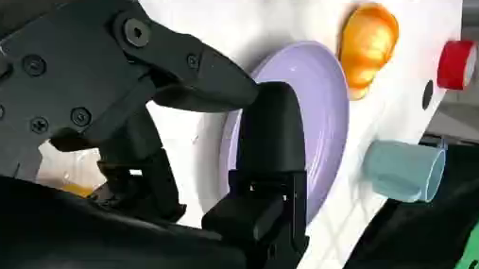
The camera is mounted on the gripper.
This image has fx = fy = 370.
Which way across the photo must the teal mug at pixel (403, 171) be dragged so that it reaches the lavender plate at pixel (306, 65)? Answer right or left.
Left.
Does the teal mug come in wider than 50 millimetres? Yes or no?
Yes.
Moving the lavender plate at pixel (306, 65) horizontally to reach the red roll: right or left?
Right.
